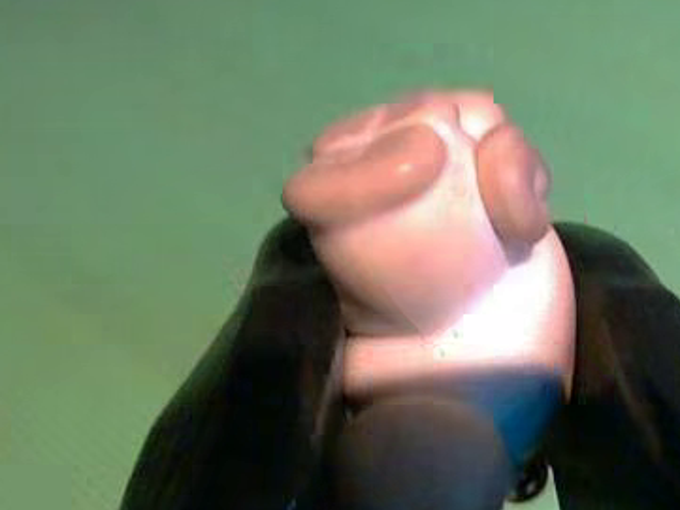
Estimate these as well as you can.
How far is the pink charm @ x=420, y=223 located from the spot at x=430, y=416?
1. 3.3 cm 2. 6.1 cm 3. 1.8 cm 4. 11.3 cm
3
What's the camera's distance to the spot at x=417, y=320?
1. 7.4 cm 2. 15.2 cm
1
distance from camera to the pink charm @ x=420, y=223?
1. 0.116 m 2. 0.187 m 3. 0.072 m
3
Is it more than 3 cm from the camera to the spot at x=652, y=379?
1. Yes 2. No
1
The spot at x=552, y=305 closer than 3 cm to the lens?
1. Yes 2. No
2
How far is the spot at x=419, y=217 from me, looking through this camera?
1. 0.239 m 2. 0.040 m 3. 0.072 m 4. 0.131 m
3
